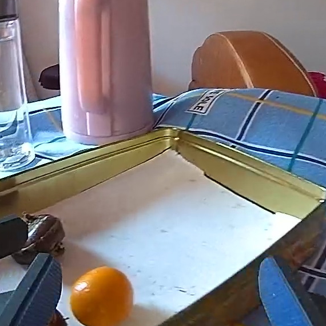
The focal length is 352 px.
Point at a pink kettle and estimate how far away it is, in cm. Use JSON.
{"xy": [106, 65], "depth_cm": 41.4}
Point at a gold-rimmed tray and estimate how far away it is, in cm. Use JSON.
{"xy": [246, 163], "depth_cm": 31.9}
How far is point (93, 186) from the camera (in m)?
0.345
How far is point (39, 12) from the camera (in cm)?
232.8
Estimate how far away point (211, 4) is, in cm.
229.1
